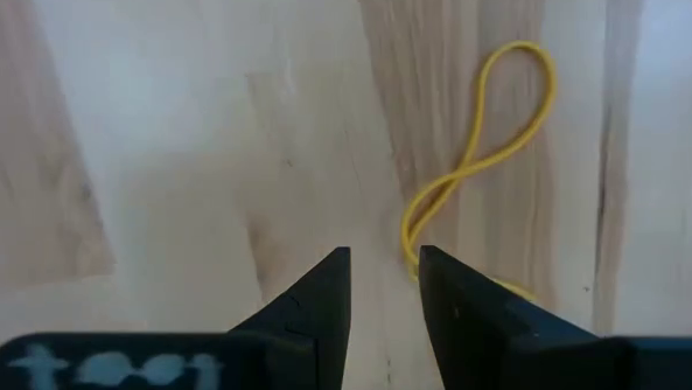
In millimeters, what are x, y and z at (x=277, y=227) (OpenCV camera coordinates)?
(-24, 11, 130)

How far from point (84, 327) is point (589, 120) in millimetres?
195

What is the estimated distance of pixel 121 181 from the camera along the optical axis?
0.119 m

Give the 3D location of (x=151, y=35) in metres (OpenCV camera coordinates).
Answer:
(-0.057, -0.047, 0.111)

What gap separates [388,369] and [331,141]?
9.4cm

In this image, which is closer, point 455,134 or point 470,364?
point 470,364

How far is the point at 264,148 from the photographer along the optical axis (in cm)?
12.4

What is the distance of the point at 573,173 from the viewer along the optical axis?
14.4 centimetres

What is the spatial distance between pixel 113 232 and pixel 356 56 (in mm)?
96

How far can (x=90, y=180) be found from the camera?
0.386 feet

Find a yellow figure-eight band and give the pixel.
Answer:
(481,159)

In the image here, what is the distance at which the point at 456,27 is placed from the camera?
12.5 centimetres

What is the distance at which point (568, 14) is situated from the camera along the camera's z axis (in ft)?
0.426

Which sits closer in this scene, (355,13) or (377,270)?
(355,13)

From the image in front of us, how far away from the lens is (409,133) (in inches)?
5.13

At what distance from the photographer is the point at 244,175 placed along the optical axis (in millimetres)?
125

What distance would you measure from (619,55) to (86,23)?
0.580 feet
